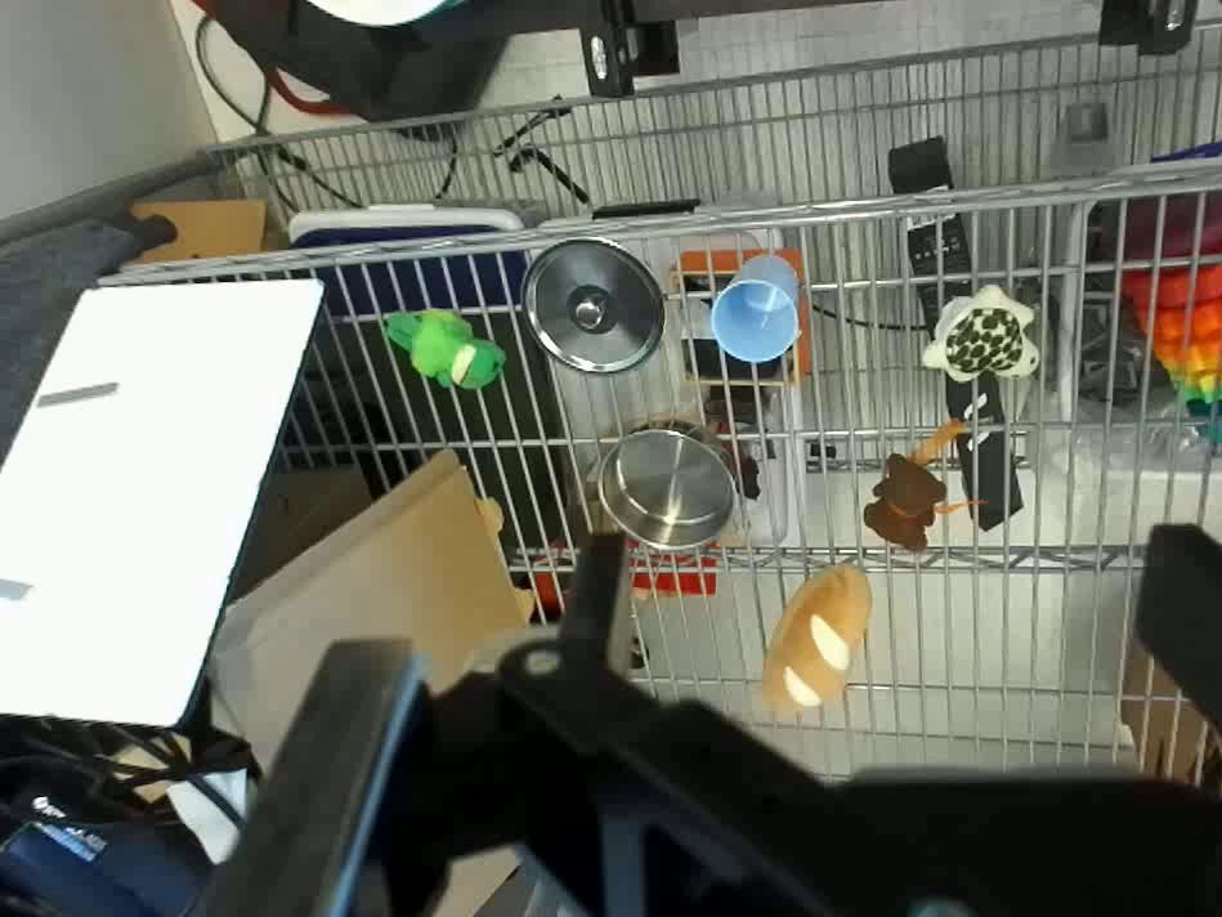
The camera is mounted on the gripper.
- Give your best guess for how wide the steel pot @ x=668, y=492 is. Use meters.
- About 0.091 meters, judging by the image.
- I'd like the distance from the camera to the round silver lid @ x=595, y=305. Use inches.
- 23.4 inches or so.
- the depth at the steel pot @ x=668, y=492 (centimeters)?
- Looks like 64.4 centimeters.
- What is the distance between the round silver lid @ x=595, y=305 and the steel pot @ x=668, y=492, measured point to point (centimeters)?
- That's roughly 13.6 centimeters.
